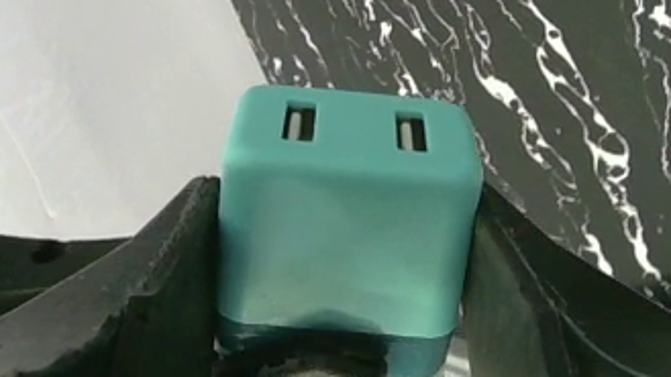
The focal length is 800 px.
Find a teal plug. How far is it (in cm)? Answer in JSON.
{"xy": [351, 190], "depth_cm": 12.0}
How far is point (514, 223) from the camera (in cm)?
11.9
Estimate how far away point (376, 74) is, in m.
0.56
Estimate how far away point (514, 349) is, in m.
0.10
